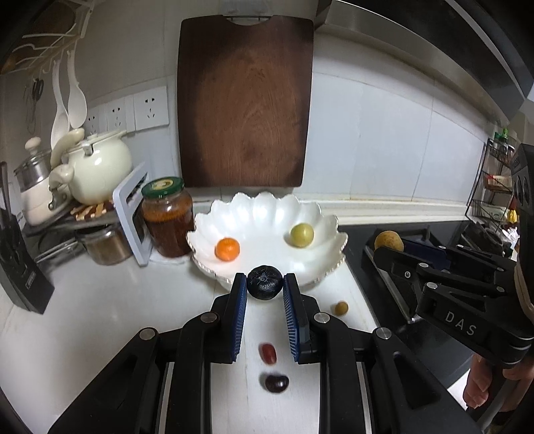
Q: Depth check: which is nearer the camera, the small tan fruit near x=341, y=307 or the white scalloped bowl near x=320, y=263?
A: Closer: the small tan fruit
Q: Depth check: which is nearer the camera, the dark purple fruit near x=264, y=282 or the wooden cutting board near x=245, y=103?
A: Closer: the dark purple fruit
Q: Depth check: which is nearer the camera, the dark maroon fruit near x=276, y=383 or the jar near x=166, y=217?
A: Closer: the dark maroon fruit
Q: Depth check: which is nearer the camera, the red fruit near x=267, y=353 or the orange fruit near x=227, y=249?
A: Closer: the red fruit
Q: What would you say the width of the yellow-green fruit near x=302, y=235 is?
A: 4.7 centimeters
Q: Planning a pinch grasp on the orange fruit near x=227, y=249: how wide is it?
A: My estimate is 4.7 centimeters.
